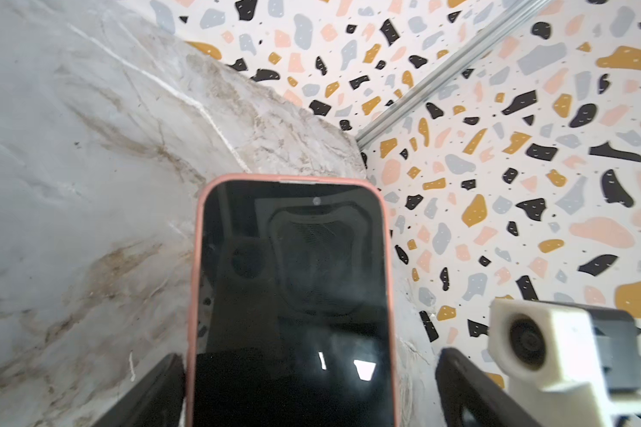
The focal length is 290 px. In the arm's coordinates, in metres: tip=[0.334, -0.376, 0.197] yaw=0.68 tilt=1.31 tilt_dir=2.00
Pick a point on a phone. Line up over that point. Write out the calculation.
Phone: at (291, 291)
Going straight down, the gripper lands at: (293, 378)
Gap right in the picture ≈ -0.010 m
Gap up in the picture ≈ 0.023 m
Picture right, in the arm's axes = (cos(yaw), sin(yaw)) = (cos(0.68), sin(0.68)) = (0.778, 0.629)
Picture up, in the arm's axes = (-sin(yaw), cos(yaw)) = (-0.629, 0.778)
Move = gap right × picture right + gap up × picture up = -0.010 × (0.778, 0.629) + 0.023 × (-0.629, 0.778) = (-0.022, 0.012) m
Target = tip + move = (0.334, -0.376) + (-0.022, 0.012) = (0.312, -0.364) m
Distance to move = √((-0.022)² + 0.012²) = 0.025 m
Lined up before moving (within 0.02 m)? 0.025 ≥ 0.02, so no
